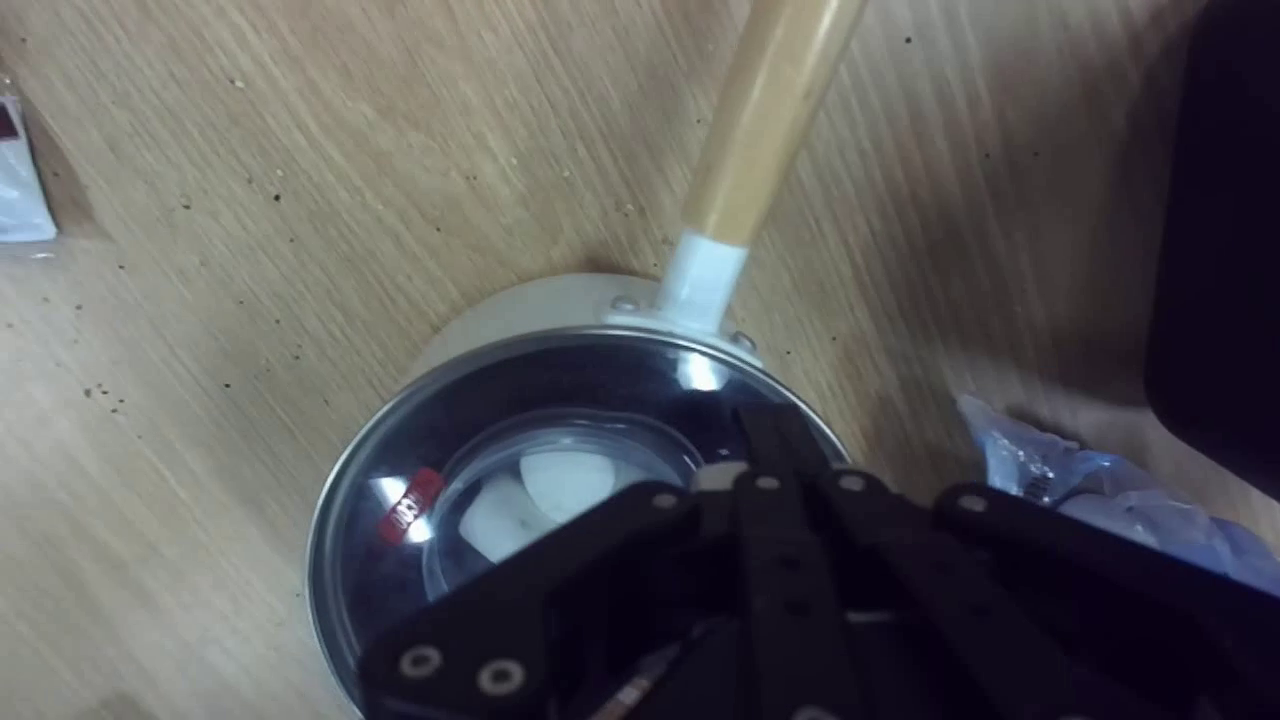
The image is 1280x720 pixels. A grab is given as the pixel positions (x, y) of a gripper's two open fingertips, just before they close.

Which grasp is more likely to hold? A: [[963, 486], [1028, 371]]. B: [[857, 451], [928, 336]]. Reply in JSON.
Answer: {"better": "A", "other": "misses"}

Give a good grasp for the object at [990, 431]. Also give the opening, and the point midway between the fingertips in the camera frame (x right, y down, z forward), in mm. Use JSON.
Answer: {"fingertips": [[970, 480], [1028, 385]], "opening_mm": 39, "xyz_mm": [126, 25, 258]}

